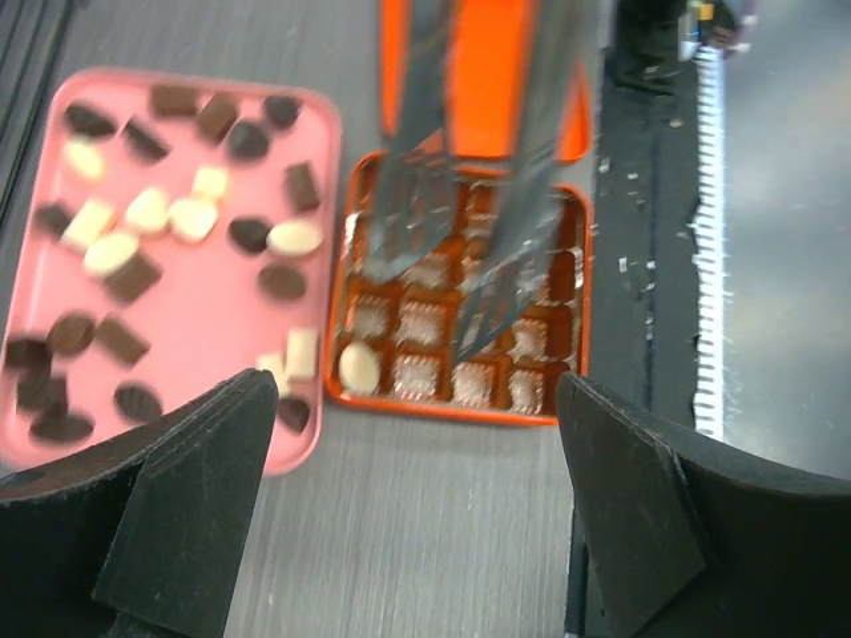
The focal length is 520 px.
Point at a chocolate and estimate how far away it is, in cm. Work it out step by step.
Location: (113, 335)
Opposite edges: (100, 325), (141, 358)
Size in the image = √((141 - 100)² + (358 - 325)²) = 53 px
Physical size ≈ 3.7 cm
Distance = focal length × physical size / size in the image = 520 × 3.7 / 53 = 36.3 cm
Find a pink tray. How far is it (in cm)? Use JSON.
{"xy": [205, 319], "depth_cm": 39.1}
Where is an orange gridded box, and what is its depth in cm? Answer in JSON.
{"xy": [403, 318], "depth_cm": 41.0}
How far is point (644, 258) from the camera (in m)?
0.463
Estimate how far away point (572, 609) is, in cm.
38.8
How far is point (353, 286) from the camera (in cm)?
40.3
